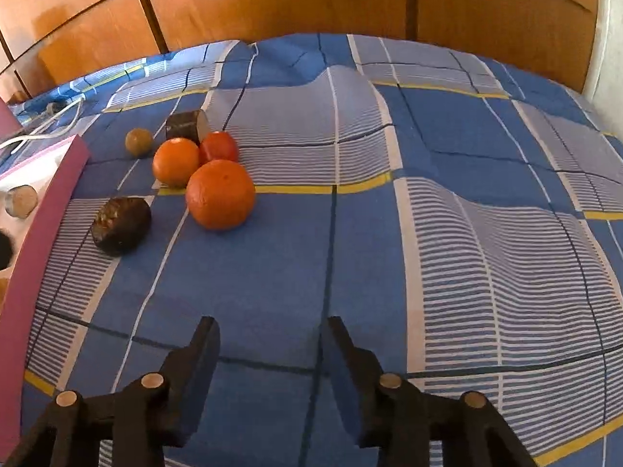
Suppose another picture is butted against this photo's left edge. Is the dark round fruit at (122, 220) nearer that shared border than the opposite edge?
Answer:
yes
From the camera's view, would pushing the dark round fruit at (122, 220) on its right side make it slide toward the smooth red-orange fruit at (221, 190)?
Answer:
no
